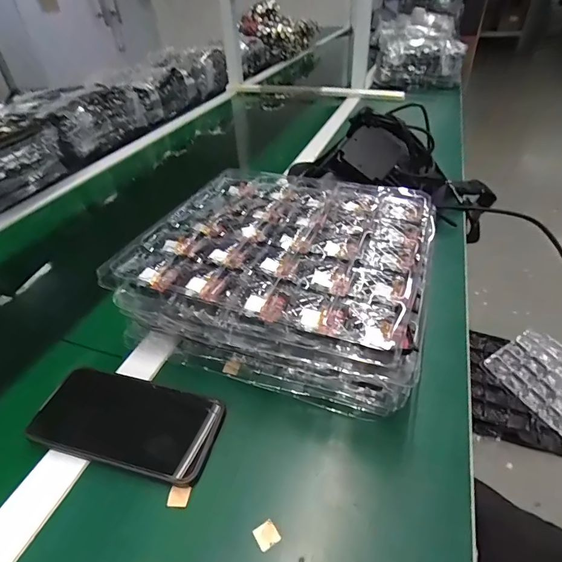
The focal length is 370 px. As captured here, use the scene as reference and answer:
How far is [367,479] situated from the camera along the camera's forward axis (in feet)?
0.969

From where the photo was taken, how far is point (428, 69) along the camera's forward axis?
3.892 feet

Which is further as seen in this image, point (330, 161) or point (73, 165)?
point (73, 165)

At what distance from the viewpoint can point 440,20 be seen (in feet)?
4.659

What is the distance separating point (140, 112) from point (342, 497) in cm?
104.1

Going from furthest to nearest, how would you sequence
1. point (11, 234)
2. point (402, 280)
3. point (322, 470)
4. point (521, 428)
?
point (521, 428), point (11, 234), point (402, 280), point (322, 470)

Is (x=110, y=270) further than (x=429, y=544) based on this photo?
Yes

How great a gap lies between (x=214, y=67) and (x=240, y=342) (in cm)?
128.3

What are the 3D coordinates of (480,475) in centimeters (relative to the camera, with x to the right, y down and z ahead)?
(53.8, 52.5, 100.6)

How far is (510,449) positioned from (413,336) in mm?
975

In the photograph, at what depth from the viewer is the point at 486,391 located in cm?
109.4

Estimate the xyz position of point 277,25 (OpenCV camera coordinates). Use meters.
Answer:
(-0.016, -1.212, 1.770)

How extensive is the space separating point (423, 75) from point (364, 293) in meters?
1.155

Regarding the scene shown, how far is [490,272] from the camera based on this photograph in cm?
148.6

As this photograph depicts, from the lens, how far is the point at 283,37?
178.0cm

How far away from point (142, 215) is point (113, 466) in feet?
2.867

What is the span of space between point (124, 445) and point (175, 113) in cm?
112.8

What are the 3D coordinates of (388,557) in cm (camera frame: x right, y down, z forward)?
(7.4, 19.1, 25.8)

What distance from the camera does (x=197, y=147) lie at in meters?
1.355

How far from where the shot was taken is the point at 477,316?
144.8 cm

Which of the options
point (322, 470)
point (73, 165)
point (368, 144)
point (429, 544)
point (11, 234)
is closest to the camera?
point (429, 544)

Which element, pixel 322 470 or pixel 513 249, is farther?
pixel 513 249

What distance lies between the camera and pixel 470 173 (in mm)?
2529
